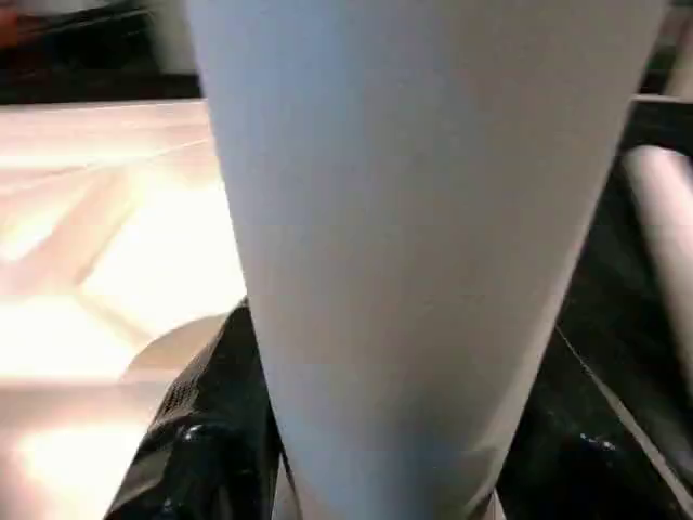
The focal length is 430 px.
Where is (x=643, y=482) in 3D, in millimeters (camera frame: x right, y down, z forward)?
(39, 29, 56)

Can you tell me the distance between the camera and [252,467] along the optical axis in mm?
67

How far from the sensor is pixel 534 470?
0.228 feet

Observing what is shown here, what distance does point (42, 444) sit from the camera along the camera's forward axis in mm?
148

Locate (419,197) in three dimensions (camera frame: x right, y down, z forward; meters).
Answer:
(0.007, -0.007, 0.042)

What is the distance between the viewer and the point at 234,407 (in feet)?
0.22

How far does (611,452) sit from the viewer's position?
59mm

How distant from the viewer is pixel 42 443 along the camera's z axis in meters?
0.15

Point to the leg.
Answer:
(422, 217)

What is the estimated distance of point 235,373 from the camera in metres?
0.07

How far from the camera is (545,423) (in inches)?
2.51
